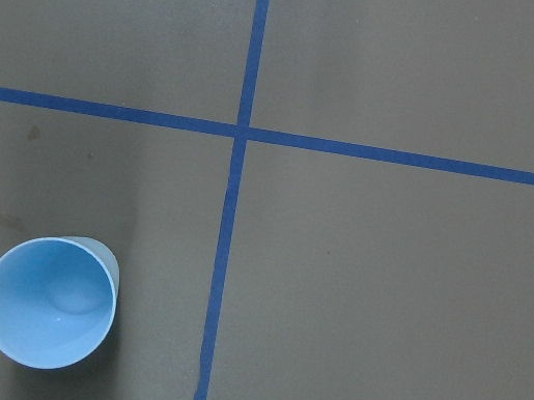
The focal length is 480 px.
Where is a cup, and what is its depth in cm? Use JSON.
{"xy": [49, 296], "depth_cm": 35.9}
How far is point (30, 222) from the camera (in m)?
0.364
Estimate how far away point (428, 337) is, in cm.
39.0
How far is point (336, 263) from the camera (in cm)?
38.4
